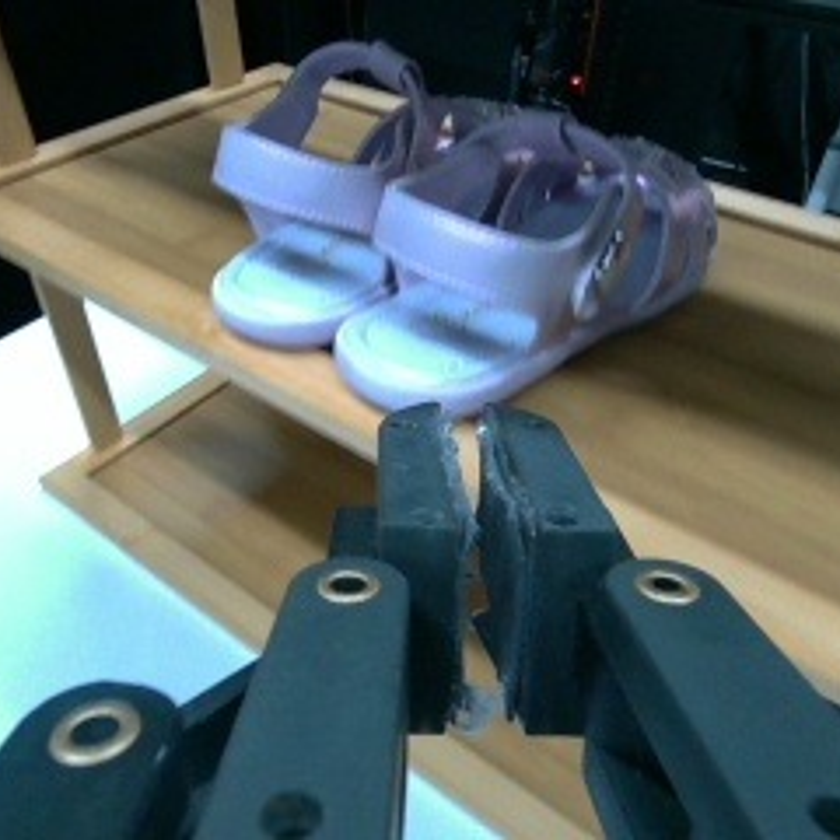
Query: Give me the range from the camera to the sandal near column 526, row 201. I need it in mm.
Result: about 240 mm
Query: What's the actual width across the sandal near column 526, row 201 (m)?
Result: about 0.070 m
